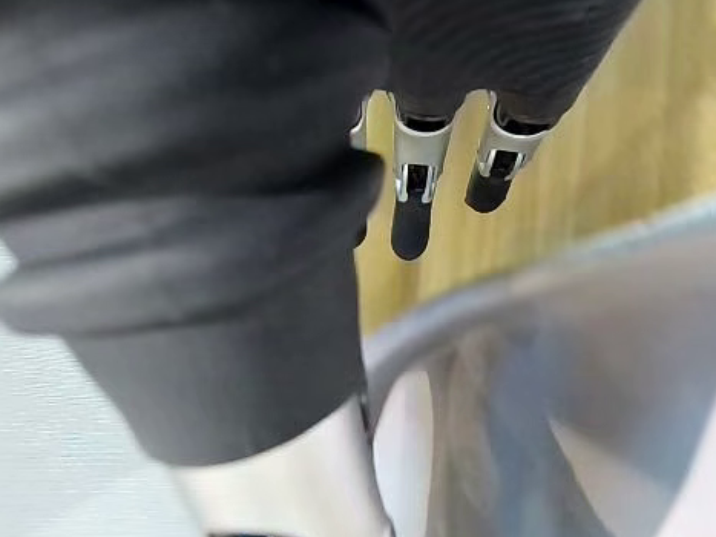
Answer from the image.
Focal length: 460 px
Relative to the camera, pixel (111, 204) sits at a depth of 44 millimeters.
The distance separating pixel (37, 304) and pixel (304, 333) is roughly 27 millimeters.
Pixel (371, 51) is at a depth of 50 millimeters.
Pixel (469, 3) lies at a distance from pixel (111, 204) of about 50 millimeters.
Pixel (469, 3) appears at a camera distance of 59 millimeters.
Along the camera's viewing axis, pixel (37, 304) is 47 millimeters out.
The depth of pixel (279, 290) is 50 millimeters.
